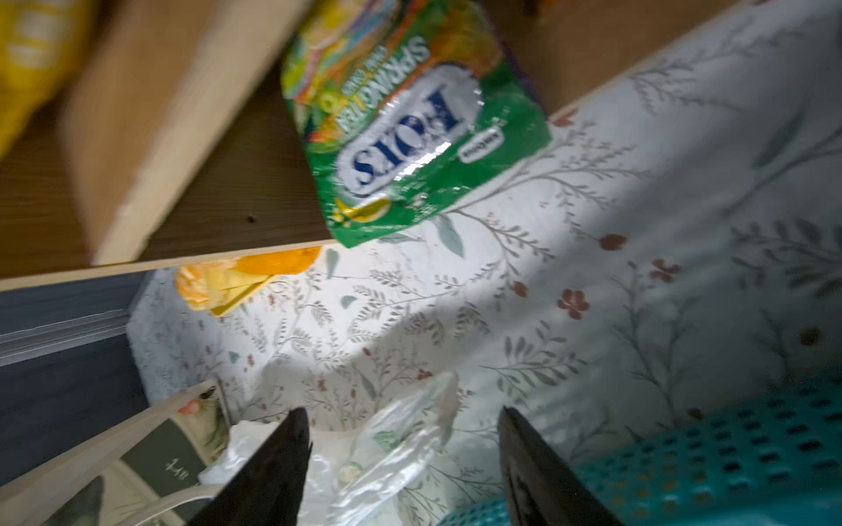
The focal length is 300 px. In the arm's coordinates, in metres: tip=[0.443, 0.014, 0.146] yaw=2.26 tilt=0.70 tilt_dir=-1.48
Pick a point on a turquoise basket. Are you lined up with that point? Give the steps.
Turquoise basket: at (735, 459)
Spot straight below the gripper: (511, 319)
Gap right in the picture ≈ 0.096 m
Gap up in the picture ≈ -0.025 m
Picture right, in the arm's axes = (cos(yaw), sin(yaw)) = (cos(2.26), sin(2.26)) = (-0.636, 0.772)
Picture up, in the arm's axes = (-sin(yaw), cos(yaw)) = (-0.772, -0.636)
Move = gap right × picture right + gap up × picture up = 0.096 × (-0.636, 0.772) + (-0.025) × (-0.772, -0.636) = (-0.042, 0.090) m
Target = tip + move = (0.443, 0.014) + (-0.042, 0.090) = (0.401, 0.104) m
Distance to move = √((-0.042)² + 0.090²) = 0.099 m
Lined up (within 0.02 m)? 0.099 ≥ 0.02, so no
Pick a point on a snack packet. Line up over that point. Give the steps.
Snack packet: at (416, 115)
Spot straight below the gripper: (511, 319)
Gap right in the picture ≈ -0.034 m
Gap up in the picture ≈ 0.112 m
Picture right, in the arm's axes = (cos(yaw), sin(yaw)) = (cos(2.26), sin(2.26)) = (-0.636, 0.772)
Picture up, in the arm's axes = (-sin(yaw), cos(yaw)) = (-0.772, -0.636)
Move = gap right × picture right + gap up × picture up = -0.034 × (-0.636, 0.772) + 0.112 × (-0.772, -0.636) = (-0.065, -0.097) m
Target = tip + move = (0.443, 0.014) + (-0.065, -0.097) = (0.378, -0.083) m
Distance to move = √((-0.065)² + (-0.097)²) = 0.117 m
Lined up before moving (within 0.02 m)? 0.117 ≥ 0.02, so no
